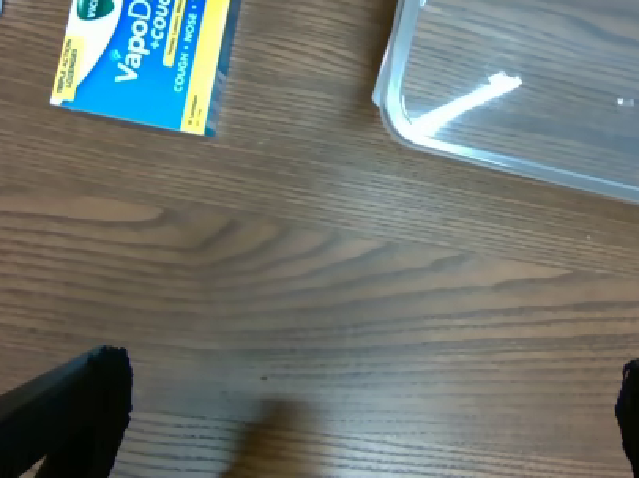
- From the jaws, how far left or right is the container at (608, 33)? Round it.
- right by 15 cm
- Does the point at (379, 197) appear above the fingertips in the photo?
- yes
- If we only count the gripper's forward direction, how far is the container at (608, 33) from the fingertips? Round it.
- approximately 27 cm
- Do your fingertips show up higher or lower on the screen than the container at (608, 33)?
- lower
